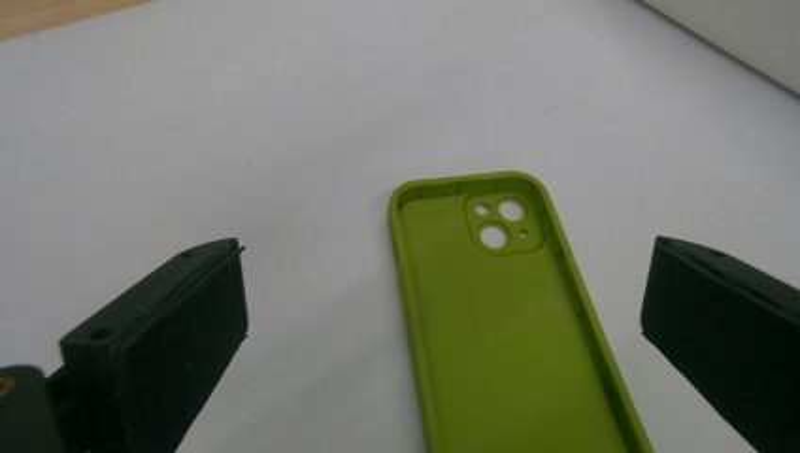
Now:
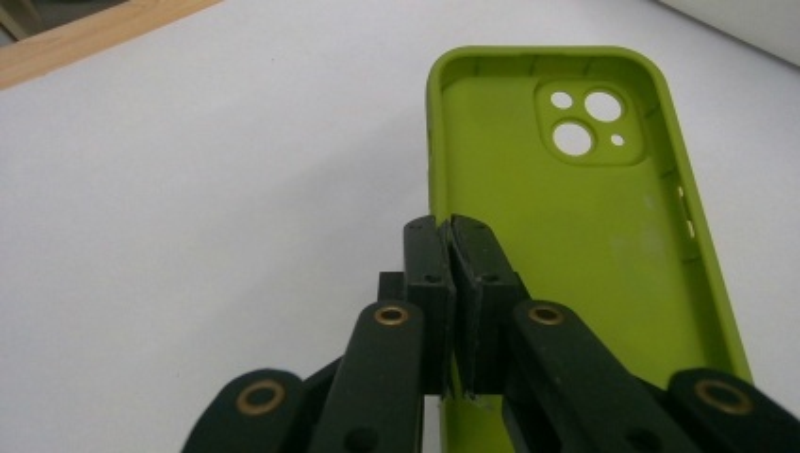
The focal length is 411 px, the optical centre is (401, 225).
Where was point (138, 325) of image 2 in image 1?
hidden
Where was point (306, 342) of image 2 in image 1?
[318, 355]
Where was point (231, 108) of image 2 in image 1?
[245, 91]
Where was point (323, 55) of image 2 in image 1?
[347, 45]
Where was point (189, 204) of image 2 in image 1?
[194, 191]
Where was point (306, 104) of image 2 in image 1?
[327, 95]
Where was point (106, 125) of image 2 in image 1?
[105, 95]
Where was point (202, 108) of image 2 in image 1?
[213, 88]
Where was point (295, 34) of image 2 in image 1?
[317, 20]
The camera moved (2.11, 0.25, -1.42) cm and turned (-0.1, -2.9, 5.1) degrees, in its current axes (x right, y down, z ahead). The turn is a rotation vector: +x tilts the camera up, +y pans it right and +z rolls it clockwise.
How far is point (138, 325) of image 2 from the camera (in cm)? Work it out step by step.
Match in image 1: hidden, so can't triangulate
Depth by eye ≈ 18.3 cm
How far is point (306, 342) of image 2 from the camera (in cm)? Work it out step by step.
Match in image 1: (318, 355)
Lens distortion: small
Without the rotation = (318, 355) rotated by (0.1, 2.9, -5.1) degrees = (351, 359)
Shift in x = 351 - 306 = 45 px
Pixels from centre = 351 - 401 = -50 px
Depth = (focal length × move right - pixels from centre × move ahead) / shift = (411 × 2.11 - (-50) × (-1.42)) / 45 = (867.21 - 71) / 45 = 796.21 / 45 = 17.7 cm
